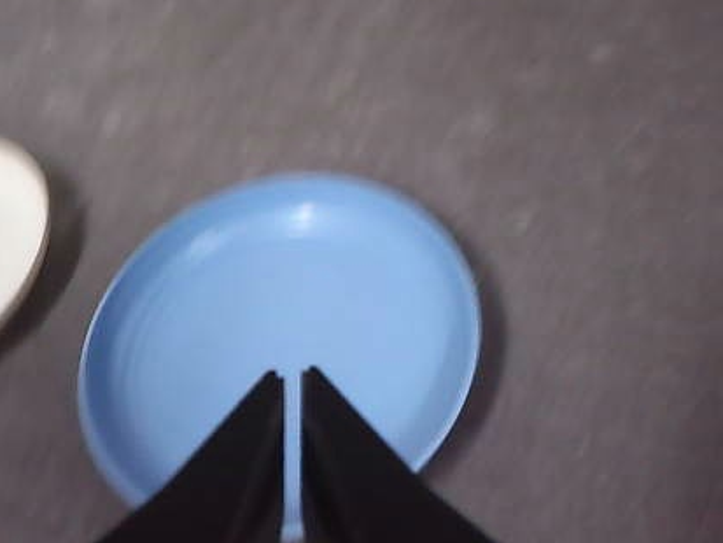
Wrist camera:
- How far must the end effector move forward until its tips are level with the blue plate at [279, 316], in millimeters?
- approx. 261 mm
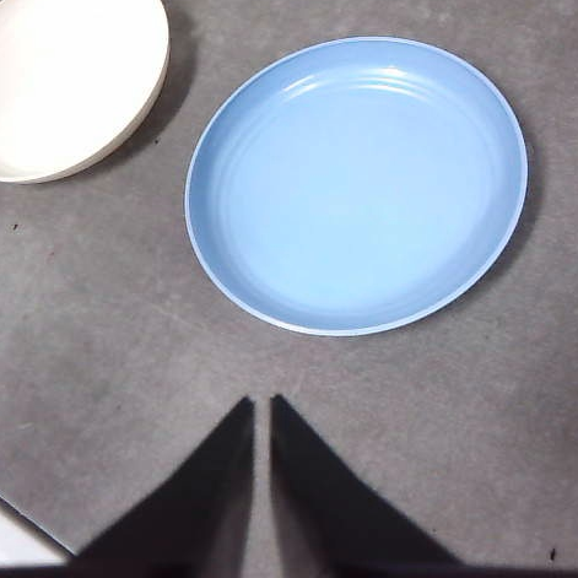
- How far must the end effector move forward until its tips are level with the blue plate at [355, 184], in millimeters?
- approx. 242 mm
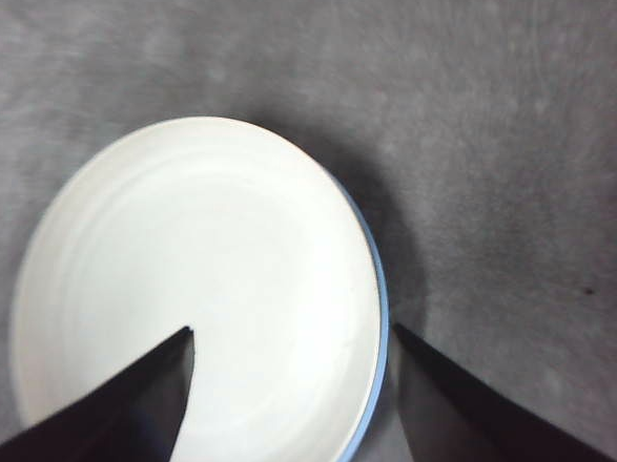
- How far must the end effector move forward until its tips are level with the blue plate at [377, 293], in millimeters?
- approx. 69 mm
